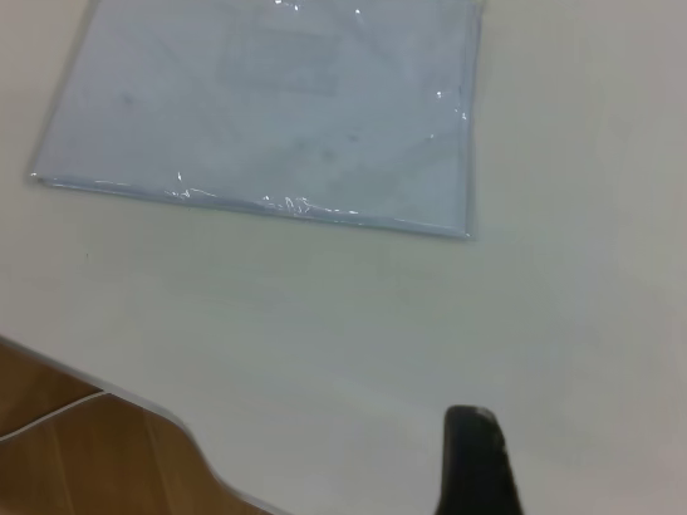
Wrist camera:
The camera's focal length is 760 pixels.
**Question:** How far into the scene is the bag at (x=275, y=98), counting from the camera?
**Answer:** 23.1 inches

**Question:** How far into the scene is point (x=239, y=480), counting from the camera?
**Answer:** 17.5 inches

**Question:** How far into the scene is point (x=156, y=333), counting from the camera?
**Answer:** 19.2 inches

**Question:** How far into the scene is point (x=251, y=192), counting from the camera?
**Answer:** 21.4 inches

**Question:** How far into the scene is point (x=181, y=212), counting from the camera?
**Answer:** 21.0 inches

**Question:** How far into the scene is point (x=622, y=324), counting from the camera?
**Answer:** 20.2 inches

